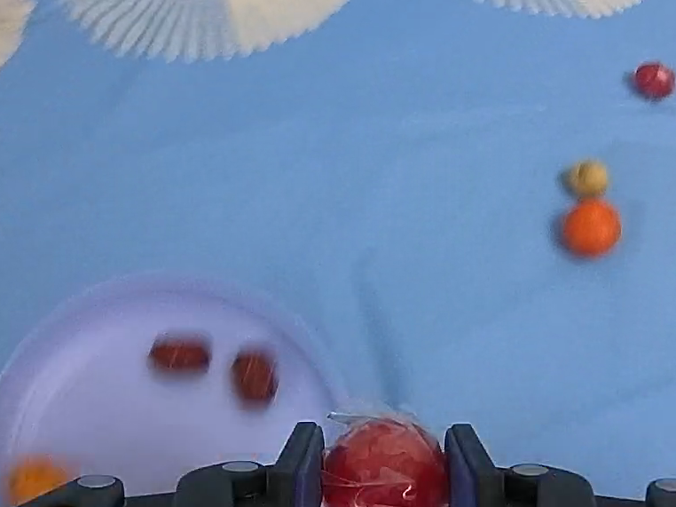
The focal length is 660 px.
Which image half, left or right, should the arm drop a lid in so it shares a side with the part of the lilac plate @ (79,392)? Format: JSON

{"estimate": "left"}

By the rule that equal-sized things look smaller with distance, which of two equal-sized objects at these positions would seem largest, the red fruit @ (385,477) or the orange @ (592,228)? Format: JSON

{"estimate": "the red fruit"}

If this image had been mistakenly mirrored left-to-right, on which side of the orange @ (592,228) would the red fruit @ (385,477) appear, left or right? Format: JSON

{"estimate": "right"}

If the camera may only move in a straight line, which of the red fruit @ (385,477) or the orange @ (592,228) is the shorter trip to bump? Format: JSON

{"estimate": "the red fruit"}

